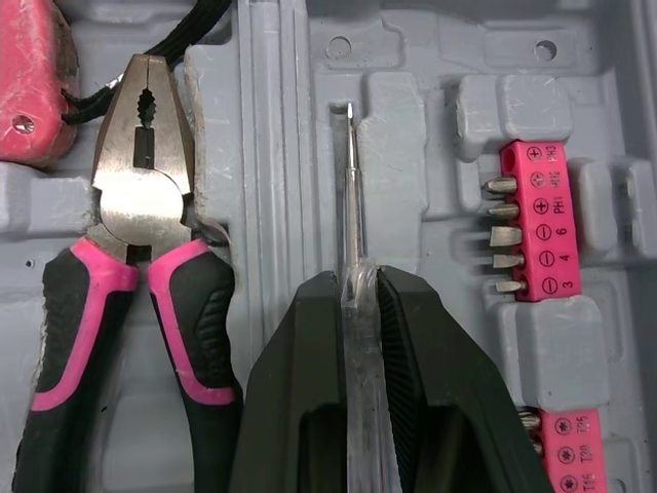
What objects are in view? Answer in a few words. Pliers, slim screwdriver, bit holders with bits, pink object with black strap, tool case, gripper
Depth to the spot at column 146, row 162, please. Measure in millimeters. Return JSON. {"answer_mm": 112}
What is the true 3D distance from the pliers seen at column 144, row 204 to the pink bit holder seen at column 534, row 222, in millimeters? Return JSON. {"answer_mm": 110}
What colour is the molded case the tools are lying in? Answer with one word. Grey
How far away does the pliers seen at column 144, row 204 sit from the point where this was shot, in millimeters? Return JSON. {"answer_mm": 111}
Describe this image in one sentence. A gripper is closed around the clear handle of a slim screwdriver in a grey tool case that also holds pliers and screwdriver bits.
